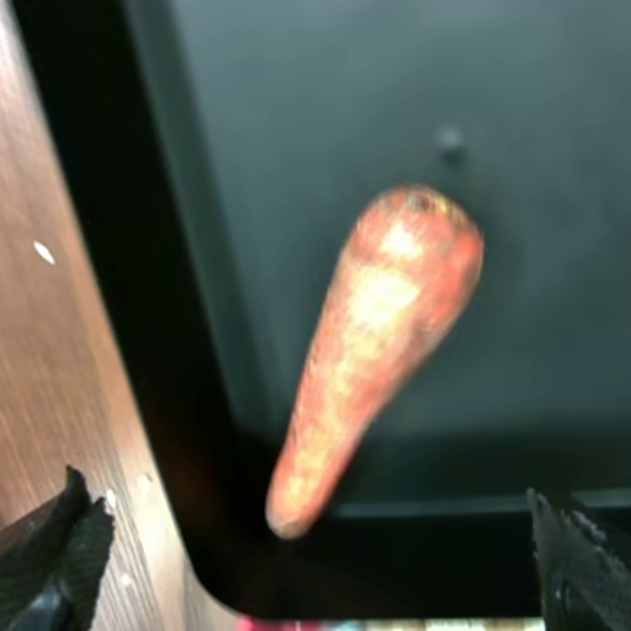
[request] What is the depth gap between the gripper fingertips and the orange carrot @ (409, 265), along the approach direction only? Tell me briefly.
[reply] Estimated 2.5 inches.
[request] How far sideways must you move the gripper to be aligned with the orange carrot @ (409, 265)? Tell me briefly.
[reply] For the orange carrot @ (409, 265): 0.9 inches to the right.
